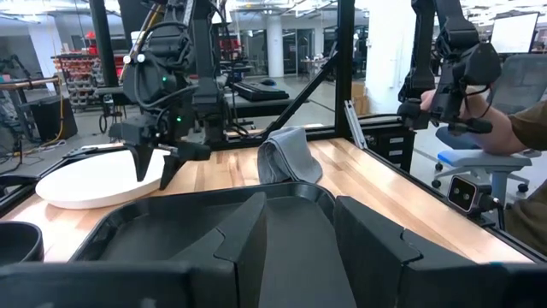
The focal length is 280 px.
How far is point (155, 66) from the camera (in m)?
0.42
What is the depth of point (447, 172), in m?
2.50
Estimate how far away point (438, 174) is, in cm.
247.5
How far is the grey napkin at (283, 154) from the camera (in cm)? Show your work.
Real size ~ 10.7 cm
Opposite edges: (258, 155), (310, 154)
Apparent size = sqrt((310 - 258)**2 + (155 - 154)**2) = 52 px
Depth = focal length * real size / apparent size = 280 * 10.7 / 52 = 57.6 cm
